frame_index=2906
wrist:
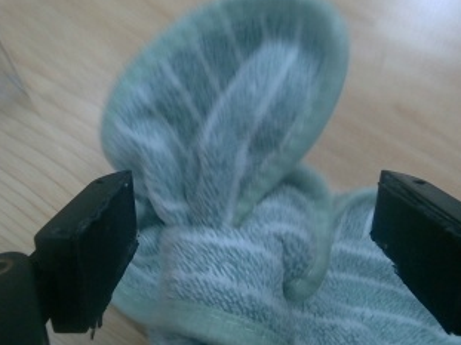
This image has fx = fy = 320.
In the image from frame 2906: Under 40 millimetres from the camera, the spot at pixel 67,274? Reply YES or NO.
NO.
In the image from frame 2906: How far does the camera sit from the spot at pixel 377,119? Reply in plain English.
The distance from the camera to the spot at pixel 377,119 is 191 millimetres.
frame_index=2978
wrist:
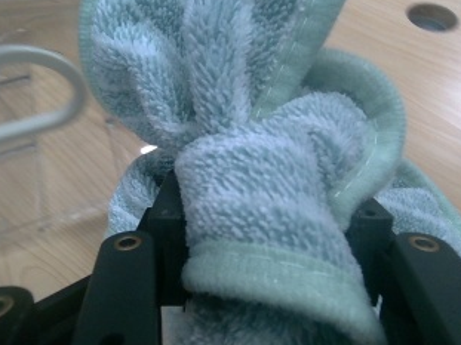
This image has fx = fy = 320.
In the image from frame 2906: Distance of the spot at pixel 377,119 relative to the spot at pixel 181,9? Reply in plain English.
The distance from the spot at pixel 181,9 to the spot at pixel 377,119 is 143 millimetres.
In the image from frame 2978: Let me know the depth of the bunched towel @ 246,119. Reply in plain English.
The range from the camera to the bunched towel @ 246,119 is 78 millimetres.
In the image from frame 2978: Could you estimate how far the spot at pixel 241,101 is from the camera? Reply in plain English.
The estimated depth of the spot at pixel 241,101 from the camera is 77 millimetres.
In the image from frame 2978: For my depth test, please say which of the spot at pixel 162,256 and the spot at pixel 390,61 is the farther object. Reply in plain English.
Given the spot at pixel 162,256 and the spot at pixel 390,61, the farther one from the lens is the spot at pixel 390,61.
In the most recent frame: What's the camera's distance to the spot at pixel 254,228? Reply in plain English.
Relative to the camera, the spot at pixel 254,228 sits at a depth of 66 millimetres.
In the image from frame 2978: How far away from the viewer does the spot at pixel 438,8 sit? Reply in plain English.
Measured from the camera, the spot at pixel 438,8 is 341 millimetres away.
